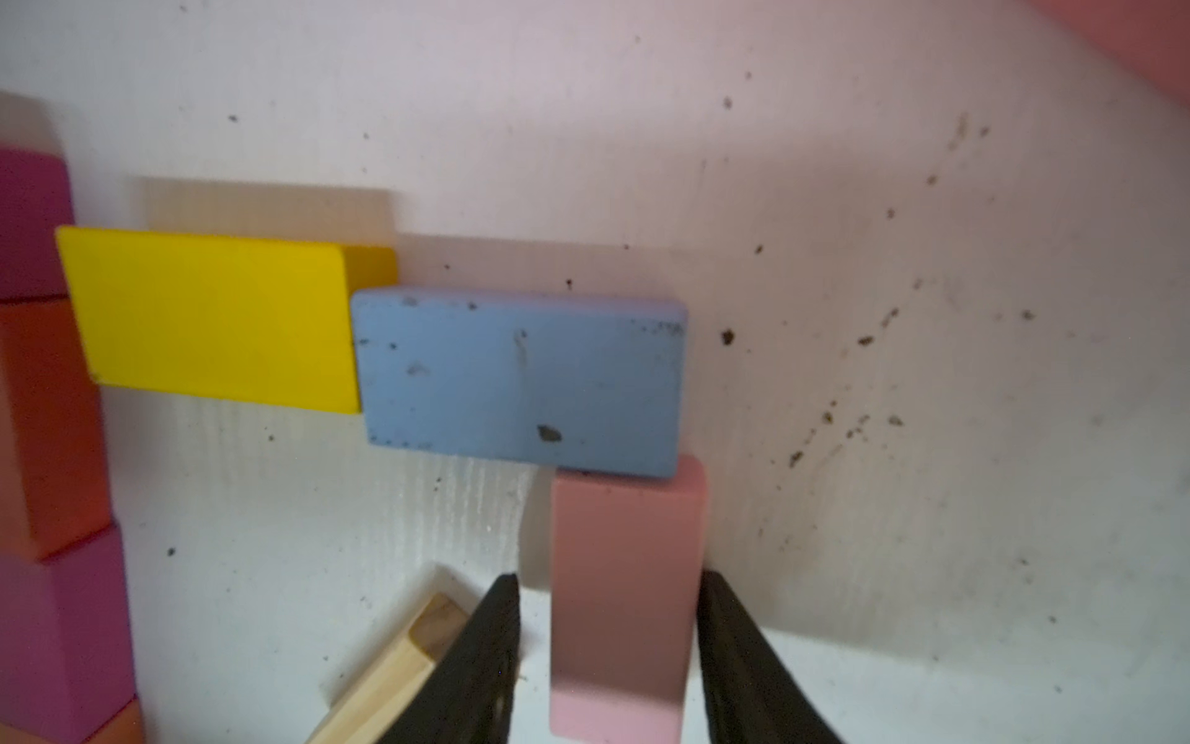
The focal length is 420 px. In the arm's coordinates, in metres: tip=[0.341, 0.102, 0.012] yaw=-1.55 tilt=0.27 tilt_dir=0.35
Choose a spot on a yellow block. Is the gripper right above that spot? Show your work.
Yellow block: at (212, 318)
Spot straight below the gripper: (603, 604)
Error right in the picture ≈ -0.076 m
Error up in the picture ≈ 0.061 m
Picture right, in the arm's axes = (cos(yaw), sin(yaw)) = (cos(-1.55), sin(-1.55)) = (0.021, -1.000)
Picture up, in the arm's axes = (-sin(yaw), cos(yaw)) = (1.000, 0.021)
Move = error right × picture right + error up × picture up = -0.076 × (0.021, -1.000) + 0.061 × (1.000, 0.021) = (0.059, 0.077) m
New position = tip + move = (0.341, 0.102) + (0.059, 0.077) = (0.400, 0.179) m
Distance to move = √(0.059² + 0.077²) = 0.097 m
Lined up (within 0.02 m)? 0.097 ≥ 0.02, so no
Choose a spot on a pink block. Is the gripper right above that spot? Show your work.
Pink block: at (625, 580)
Spot straight below the gripper: (603, 604)
Error right in the picture ≈ 0.004 m
Error up in the picture ≈ 0.014 m
Picture right, in the arm's axes = (cos(yaw), sin(yaw)) = (cos(-1.55), sin(-1.55)) = (0.021, -1.000)
Picture up, in the arm's axes = (-sin(yaw), cos(yaw)) = (1.000, 0.021)
Move = error right × picture right + error up × picture up = 0.004 × (0.021, -1.000) + 0.014 × (1.000, 0.021) = (0.014, -0.004) m
New position = tip + move = (0.341, 0.102) + (0.014, -0.004) = (0.355, 0.098) m
Distance to move = √(0.014² + (-0.004)²) = 0.015 m
Lined up (within 0.02 m)? 0.015 < 0.02, so yes
